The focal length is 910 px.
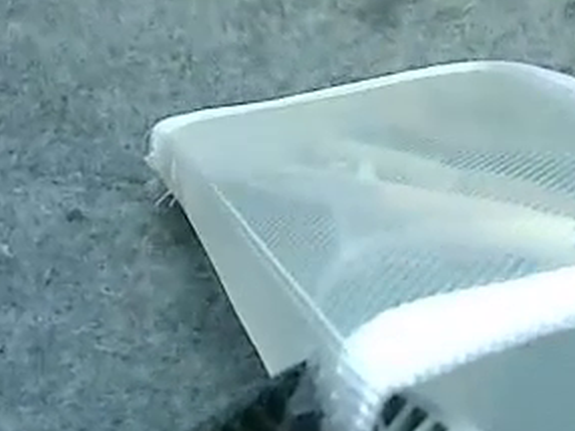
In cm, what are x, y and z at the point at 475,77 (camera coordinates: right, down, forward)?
(6.0, -4.4, 29.0)

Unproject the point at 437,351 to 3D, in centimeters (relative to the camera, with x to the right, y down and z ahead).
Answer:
(2.0, 1.9, 12.2)

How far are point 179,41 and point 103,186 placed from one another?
0.059 m

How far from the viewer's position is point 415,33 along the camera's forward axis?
320 mm

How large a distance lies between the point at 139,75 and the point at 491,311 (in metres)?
0.229

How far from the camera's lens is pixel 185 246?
31.1 centimetres

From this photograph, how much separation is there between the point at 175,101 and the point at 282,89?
0.124ft

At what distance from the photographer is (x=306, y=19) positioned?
12.87 inches

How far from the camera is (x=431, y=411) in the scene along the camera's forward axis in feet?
0.379

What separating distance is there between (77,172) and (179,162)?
2.40 inches

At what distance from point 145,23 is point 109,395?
0.132m

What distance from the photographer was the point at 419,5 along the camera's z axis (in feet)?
1.057

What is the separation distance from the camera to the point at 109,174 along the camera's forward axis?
0.322 meters

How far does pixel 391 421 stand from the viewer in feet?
0.381

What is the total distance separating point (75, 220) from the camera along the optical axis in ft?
1.047

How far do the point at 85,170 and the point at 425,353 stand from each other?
22.2 centimetres

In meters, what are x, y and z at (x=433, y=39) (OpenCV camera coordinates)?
(0.051, -0.062, 0.318)

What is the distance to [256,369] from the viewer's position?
0.967 feet
